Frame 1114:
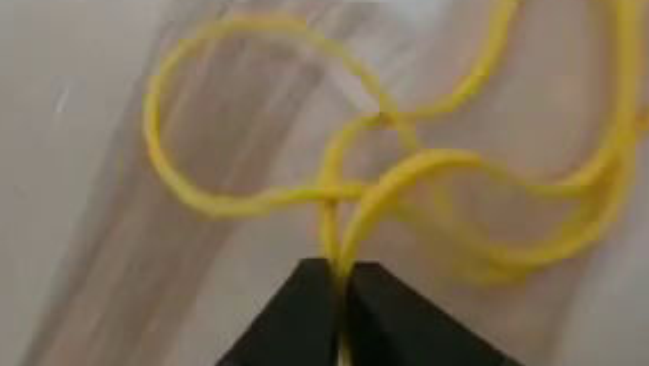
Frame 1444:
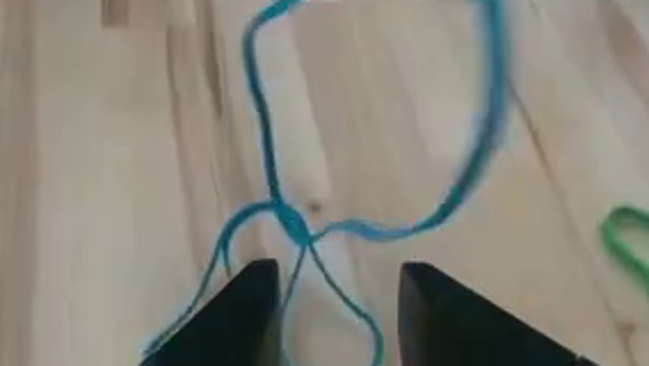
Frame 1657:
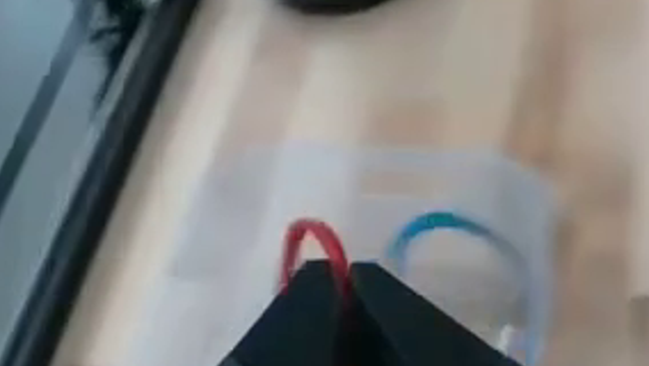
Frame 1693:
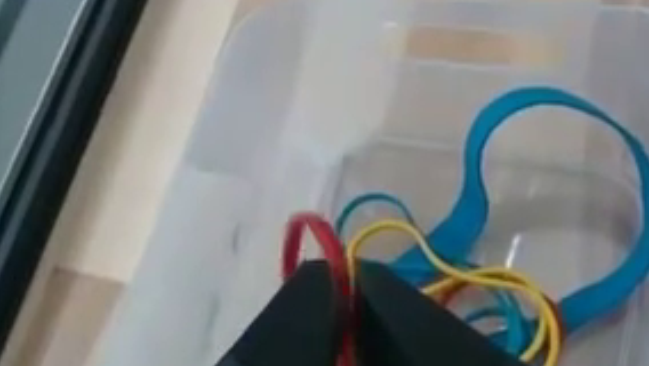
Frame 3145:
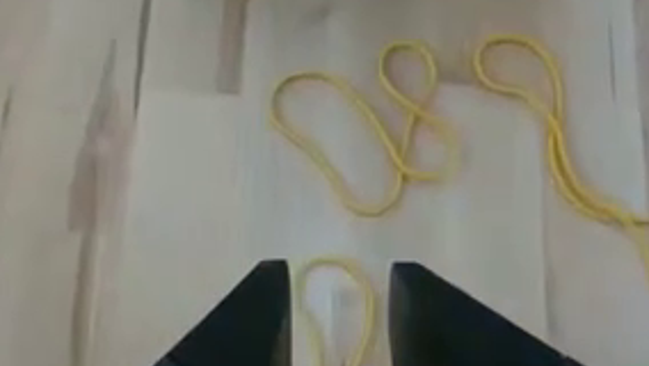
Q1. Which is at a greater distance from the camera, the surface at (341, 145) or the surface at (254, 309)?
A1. the surface at (341, 145)

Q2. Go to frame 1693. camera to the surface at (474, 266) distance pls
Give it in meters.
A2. 0.256 metres

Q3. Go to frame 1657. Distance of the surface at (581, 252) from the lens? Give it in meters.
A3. 0.318 metres

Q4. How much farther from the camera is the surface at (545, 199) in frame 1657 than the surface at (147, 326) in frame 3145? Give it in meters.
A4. 0.045 metres

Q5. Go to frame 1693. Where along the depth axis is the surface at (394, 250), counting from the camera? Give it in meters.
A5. 0.270 metres

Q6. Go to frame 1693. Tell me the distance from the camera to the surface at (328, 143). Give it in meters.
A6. 0.303 metres

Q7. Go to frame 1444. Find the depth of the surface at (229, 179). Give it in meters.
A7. 0.284 metres

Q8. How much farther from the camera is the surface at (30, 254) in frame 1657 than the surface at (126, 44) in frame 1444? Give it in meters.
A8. 1.334 metres

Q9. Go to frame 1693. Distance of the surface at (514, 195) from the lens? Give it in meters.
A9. 0.268 metres

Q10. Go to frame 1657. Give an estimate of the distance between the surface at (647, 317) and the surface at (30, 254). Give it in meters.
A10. 1.581 metres

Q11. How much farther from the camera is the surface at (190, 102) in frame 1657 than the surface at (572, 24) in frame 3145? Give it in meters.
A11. 0.104 metres

